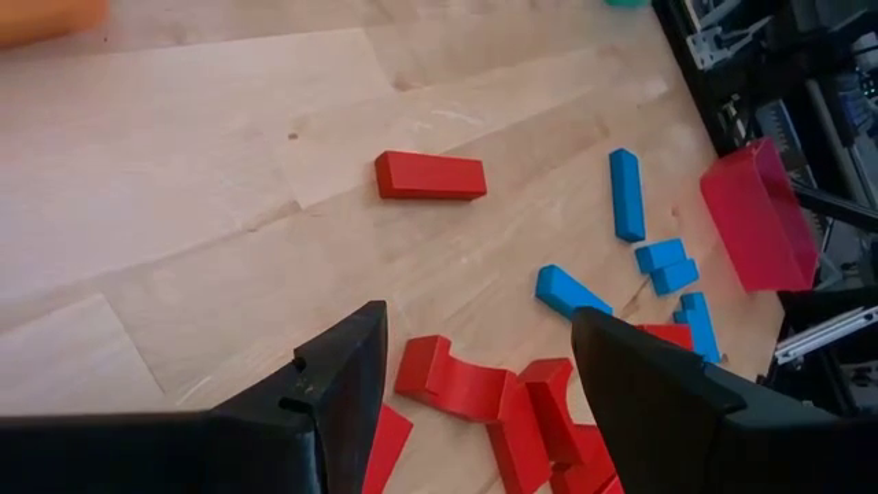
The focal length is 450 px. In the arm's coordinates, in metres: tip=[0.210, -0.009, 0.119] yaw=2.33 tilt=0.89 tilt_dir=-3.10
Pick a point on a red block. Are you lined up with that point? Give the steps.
Red block: at (416, 176)
Going straight down, the gripper lands at: (284, 352)
Error right in the picture ≈ 0.064 m
Error up in the picture ≈ 0.105 m
Picture right, in the arm's axes = (cos(yaw), sin(yaw)) = (cos(2.33), sin(2.33)) = (-0.688, 0.725)
Picture up, in the arm's axes = (-sin(yaw), cos(yaw)) = (-0.725, -0.688)
Move = error right × picture right + error up × picture up = 0.064 × (-0.688, 0.725) + 0.105 × (-0.725, -0.688) = (-0.120, -0.026) m
Goal = tip + move = (0.210, -0.009) + (-0.120, -0.026) = (0.090, -0.035) m
Length of the move = √((-0.120)² + (-0.026)²) = 0.123 m
Lined up (within 0.02 m)? 0.123 ≥ 0.02, so no
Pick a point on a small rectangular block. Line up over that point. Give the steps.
Small rectangular block: at (656, 255)
Going straight down, the gripper lands at: (284, 352)
Error right in the picture ≈ 0.347 m
Error up in the picture ≈ 0.103 m
Picture right, in the arm's axes = (cos(yaw), sin(yaw)) = (cos(2.33), sin(2.33)) = (-0.688, 0.725)
Picture up, in the arm's axes = (-sin(yaw), cos(yaw)) = (-0.725, -0.688)
Move = error right × picture right + error up × picture up = 0.347 × (-0.688, 0.725) + 0.103 × (-0.725, -0.688) = (-0.313, 0.181) m
Goal = tip + move = (0.210, -0.009) + (-0.313, 0.181) = (-0.103, 0.172) m
Length of the move = √((-0.313)² + 0.181²) = 0.362 m
Lined up to begin with (within 0.02 m)? 0.362 ≥ 0.02, so no
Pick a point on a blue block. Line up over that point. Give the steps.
Blue block: at (563, 292)
Going straight down, the gripper lands at: (284, 352)
Error right in the picture ≈ 0.196 m
Error up in the picture ≈ 0.050 m
Picture right, in the arm's axes = (cos(yaw), sin(yaw)) = (cos(2.33), sin(2.33)) = (-0.688, 0.725)
Picture up, in the arm's axes = (-sin(yaw), cos(yaw)) = (-0.725, -0.688)
Move = error right × picture right + error up × picture up = 0.196 × (-0.688, 0.725) + 0.050 × (-0.725, -0.688) = (-0.171, 0.108) m
Goal = tip + move = (0.210, -0.009) + (-0.171, 0.108) = (0.039, 0.099) m
Length of the move = √((-0.171)² + 0.108²) = 0.202 m
Lined up to begin with (within 0.02 m)? 0.202 ≥ 0.02, so no
